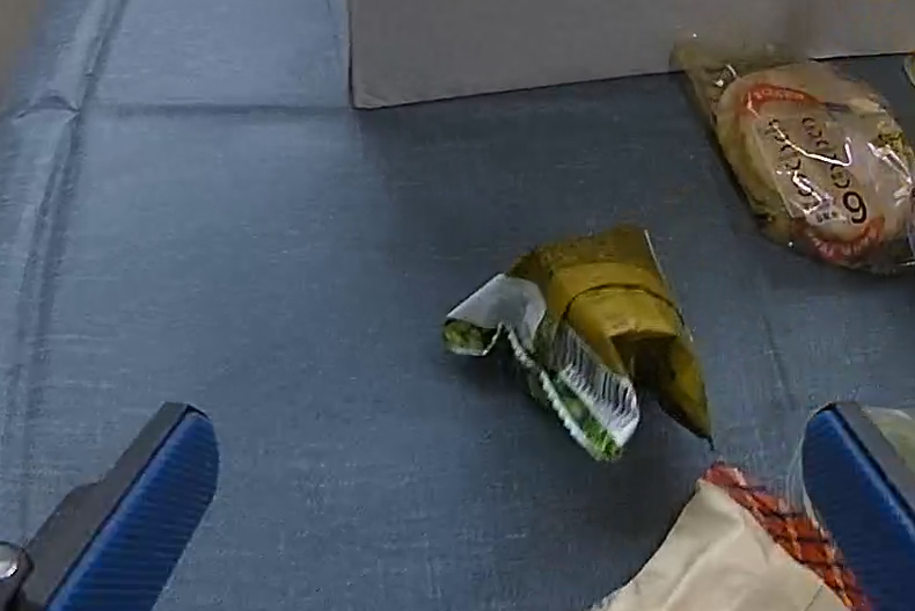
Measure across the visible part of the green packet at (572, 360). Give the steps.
True span ≈ 5.0 cm
Opposite edges: (544, 246), (597, 458)
Apparent span = √((597 − 544)² + (458 − 246)²) = 219 px
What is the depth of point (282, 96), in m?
0.215
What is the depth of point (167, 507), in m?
0.087
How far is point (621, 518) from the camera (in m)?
0.157
